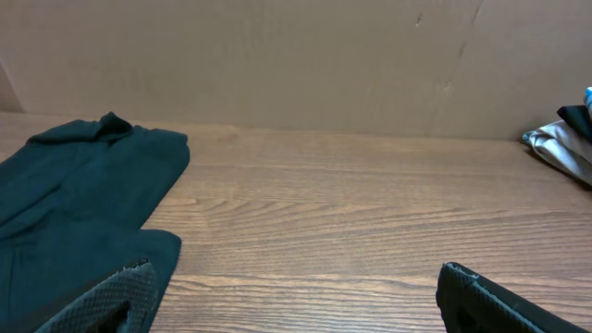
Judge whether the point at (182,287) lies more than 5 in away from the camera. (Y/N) Y.
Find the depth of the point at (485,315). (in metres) 0.073 m from the camera.
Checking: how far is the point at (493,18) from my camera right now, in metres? 0.519 m or so.
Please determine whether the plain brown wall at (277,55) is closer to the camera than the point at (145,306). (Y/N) N.
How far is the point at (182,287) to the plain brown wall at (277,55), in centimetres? Somewhere around 40.6 cm.
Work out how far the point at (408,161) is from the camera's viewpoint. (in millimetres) 540 mm or so.
